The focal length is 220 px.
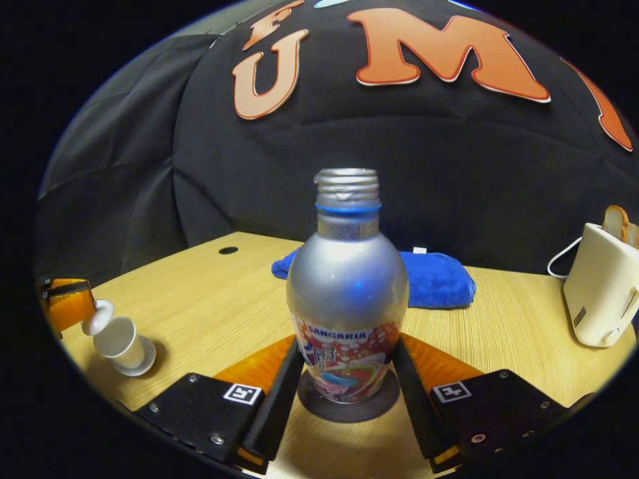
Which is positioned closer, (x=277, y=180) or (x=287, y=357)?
(x=287, y=357)

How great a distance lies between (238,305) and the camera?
0.286m

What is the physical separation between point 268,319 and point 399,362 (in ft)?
0.652

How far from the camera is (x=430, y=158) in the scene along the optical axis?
0.245 meters

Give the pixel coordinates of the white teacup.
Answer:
(120, 342)

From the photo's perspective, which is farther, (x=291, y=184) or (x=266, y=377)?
(x=291, y=184)

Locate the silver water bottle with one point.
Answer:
[347, 293]

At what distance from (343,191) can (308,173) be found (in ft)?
1.036

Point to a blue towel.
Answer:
(436, 279)

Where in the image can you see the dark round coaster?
[349,407]

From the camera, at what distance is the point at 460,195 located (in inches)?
9.72

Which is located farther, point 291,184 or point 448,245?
point 291,184

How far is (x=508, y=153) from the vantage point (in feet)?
0.575

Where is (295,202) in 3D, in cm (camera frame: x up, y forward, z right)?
(8.4, 42.1, -4.8)

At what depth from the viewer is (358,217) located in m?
0.078

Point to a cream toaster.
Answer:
(606, 296)

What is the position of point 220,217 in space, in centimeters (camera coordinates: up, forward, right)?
(6.9, 55.0, -27.9)

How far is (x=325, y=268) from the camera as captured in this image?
0.082 meters

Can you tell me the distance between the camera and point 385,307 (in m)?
0.079

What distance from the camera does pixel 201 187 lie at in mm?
520

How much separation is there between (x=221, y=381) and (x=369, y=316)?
7.9 centimetres

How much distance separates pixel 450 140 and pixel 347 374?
0.309 meters
